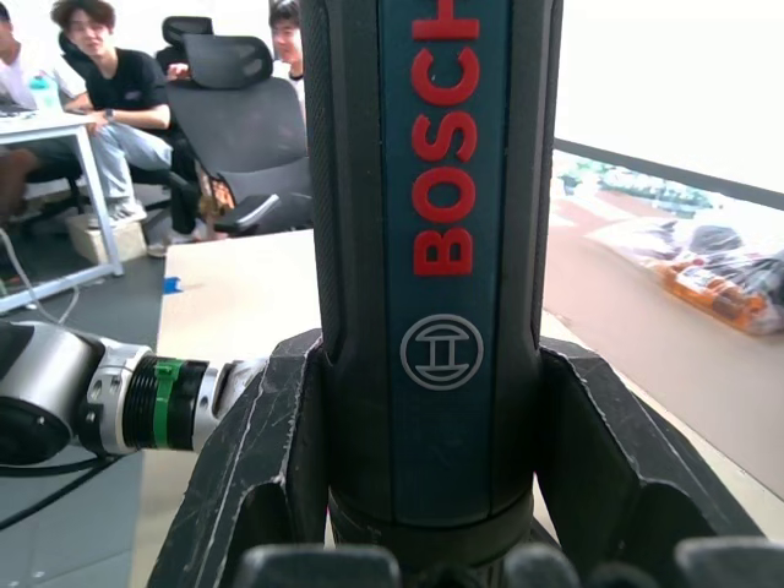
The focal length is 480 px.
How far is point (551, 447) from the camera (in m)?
0.076
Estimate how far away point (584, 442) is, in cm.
6.4
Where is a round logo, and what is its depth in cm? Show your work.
Location: (442, 349)
Edges: (401, 352), (483, 352)
Apparent span = 483 − 401 = 82 px
True span ≈ 1.2 cm
Depth = focal length × true span / apparent span = 480 × 1.2 / 82 = 7.0 cm
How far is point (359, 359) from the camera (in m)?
0.069
